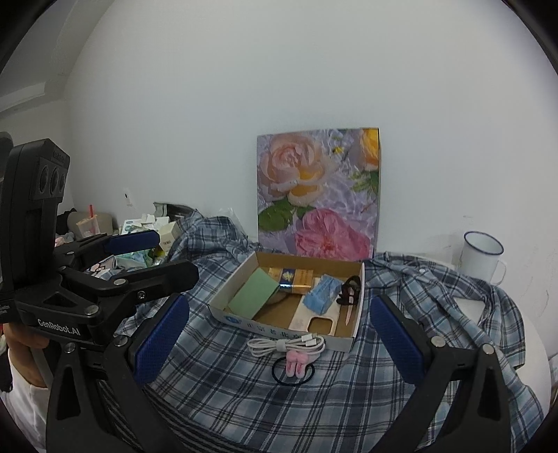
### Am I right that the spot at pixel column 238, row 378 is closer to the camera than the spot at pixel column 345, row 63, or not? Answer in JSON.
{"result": true}

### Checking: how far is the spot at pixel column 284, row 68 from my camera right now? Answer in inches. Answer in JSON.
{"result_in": 15.9}

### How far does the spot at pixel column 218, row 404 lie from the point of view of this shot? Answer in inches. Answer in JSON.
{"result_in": 7.8}

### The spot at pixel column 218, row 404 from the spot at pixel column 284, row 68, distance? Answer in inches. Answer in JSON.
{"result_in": 25.6}

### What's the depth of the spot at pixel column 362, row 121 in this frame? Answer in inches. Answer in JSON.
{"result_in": 15.3}

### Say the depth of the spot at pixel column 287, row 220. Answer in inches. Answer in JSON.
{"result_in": 20.0}

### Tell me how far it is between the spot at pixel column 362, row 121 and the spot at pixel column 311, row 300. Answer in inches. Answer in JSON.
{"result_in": 14.7}

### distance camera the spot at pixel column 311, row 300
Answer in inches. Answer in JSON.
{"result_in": 12.7}

